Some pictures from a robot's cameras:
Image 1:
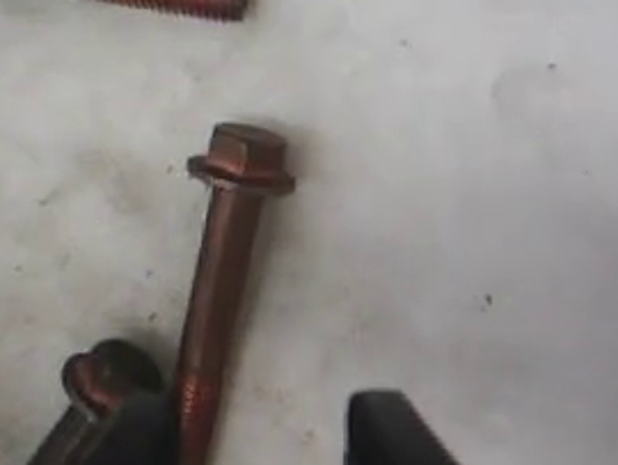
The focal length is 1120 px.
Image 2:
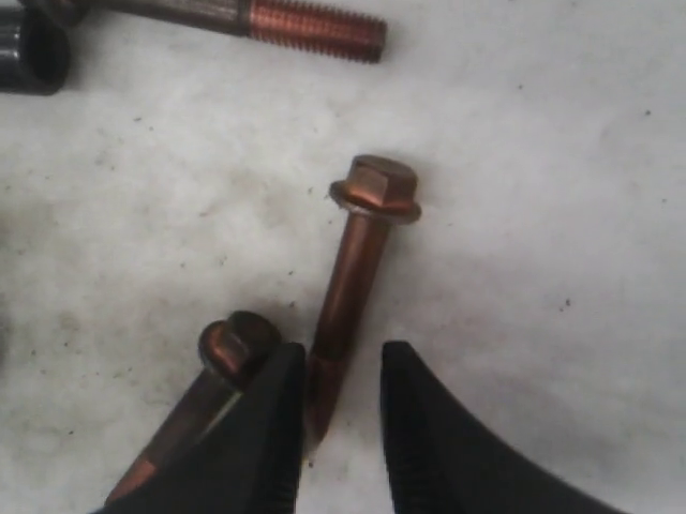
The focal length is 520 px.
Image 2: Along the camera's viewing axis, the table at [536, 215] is 12.0 cm out.
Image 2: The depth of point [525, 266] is 12.3 cm.
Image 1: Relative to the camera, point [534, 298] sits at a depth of 21.0 cm.
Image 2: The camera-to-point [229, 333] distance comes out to 12.0 cm.
